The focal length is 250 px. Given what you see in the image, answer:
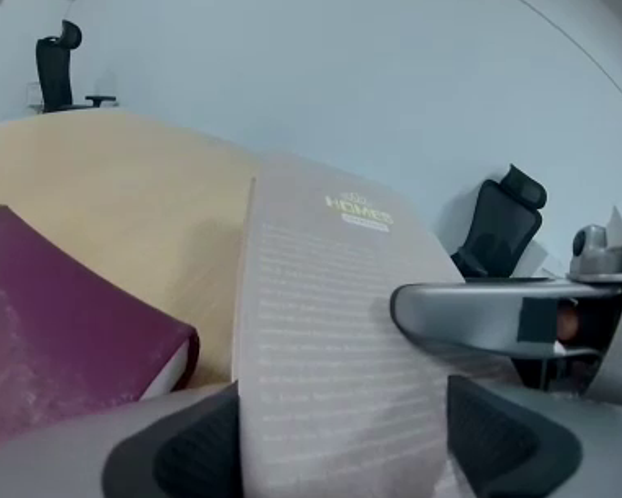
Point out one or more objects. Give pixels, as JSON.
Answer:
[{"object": "pale book", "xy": [332, 364]}]

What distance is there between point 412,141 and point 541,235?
44.86 inches

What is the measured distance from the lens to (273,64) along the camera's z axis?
1250 mm

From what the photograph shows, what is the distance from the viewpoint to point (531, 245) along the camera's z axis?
1.188 m

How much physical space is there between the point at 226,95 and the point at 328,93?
0.637 m

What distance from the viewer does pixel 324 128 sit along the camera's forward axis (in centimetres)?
134.2

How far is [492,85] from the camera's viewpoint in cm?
101.5

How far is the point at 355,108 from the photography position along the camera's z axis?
1261mm

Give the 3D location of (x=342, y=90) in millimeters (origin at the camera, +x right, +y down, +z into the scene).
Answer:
(151, -887, 1236)

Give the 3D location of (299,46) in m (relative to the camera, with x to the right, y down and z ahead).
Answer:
(-0.097, -1.139, 1.178)

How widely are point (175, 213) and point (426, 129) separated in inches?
54.22

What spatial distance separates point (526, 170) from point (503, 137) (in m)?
0.265

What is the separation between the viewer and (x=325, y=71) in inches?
47.58

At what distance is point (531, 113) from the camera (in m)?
1.004

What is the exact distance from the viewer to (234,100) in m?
1.382

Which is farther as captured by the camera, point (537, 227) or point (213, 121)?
point (213, 121)

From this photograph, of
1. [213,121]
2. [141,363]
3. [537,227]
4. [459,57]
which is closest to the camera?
[141,363]
